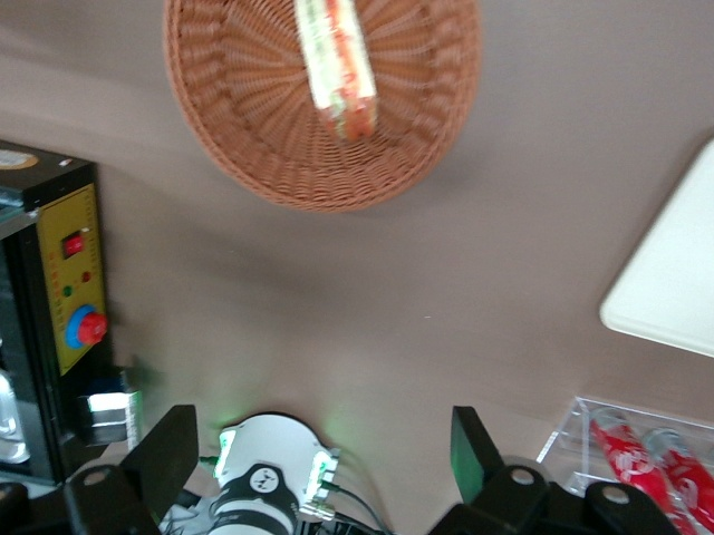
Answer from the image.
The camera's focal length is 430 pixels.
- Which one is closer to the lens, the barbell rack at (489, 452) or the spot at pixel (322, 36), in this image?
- I can't spot any barbell rack.
- Can you estimate how far the spot at pixel (173, 445) is from the sandwich at (335, 67)? (Unit: m)
- ~0.318 m.
- Point to any tray, then give the depth in m.
- (669, 279), 0.531 m
- i need the depth for the spot at pixel (50, 191)
(Unit: m)
- ~0.451 m.
- Length of the straight line joining the spot at pixel (454, 176) and the spot at pixel (592, 75)? (Unit: m)
- ~0.166 m.
